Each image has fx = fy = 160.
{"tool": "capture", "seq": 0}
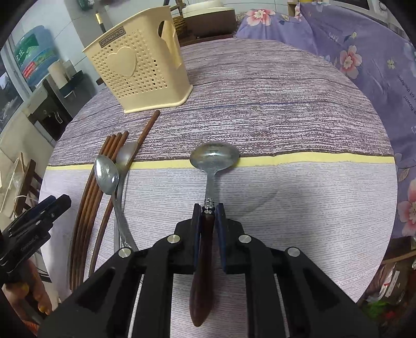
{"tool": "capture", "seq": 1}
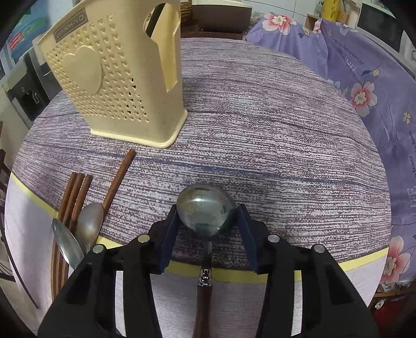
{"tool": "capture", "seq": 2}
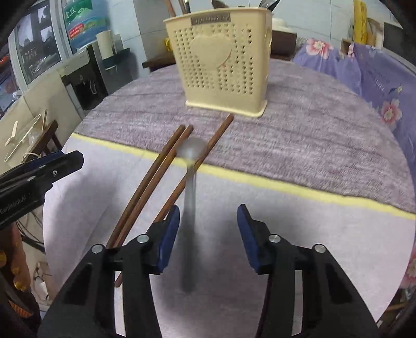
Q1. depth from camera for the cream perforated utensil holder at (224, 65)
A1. Roughly 0.178 m

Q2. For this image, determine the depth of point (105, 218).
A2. Roughly 0.143 m

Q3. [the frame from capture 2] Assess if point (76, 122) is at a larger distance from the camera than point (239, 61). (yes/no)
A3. Yes

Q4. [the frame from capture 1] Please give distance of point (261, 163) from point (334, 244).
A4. Roughly 0.113 m

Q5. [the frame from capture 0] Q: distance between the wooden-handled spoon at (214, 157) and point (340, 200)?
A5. Roughly 0.126 m

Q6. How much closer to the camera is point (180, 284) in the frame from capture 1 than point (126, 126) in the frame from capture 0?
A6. 0.140 m

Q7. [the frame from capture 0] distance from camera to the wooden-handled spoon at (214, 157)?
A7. Roughly 0.149 m

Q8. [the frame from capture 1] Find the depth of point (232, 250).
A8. Roughly 0.112 m

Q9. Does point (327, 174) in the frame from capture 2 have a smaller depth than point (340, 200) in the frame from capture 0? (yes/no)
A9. No

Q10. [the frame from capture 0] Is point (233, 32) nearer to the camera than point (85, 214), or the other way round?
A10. Point (85, 214)

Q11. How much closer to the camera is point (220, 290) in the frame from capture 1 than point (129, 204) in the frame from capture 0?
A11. 0.058 m

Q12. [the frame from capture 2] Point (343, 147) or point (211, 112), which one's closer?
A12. Point (343, 147)

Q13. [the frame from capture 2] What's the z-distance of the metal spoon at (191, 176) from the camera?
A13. Roughly 0.164 m

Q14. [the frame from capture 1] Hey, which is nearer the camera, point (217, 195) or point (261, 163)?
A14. Point (217, 195)

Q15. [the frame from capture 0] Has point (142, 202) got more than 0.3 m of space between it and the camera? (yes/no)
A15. No

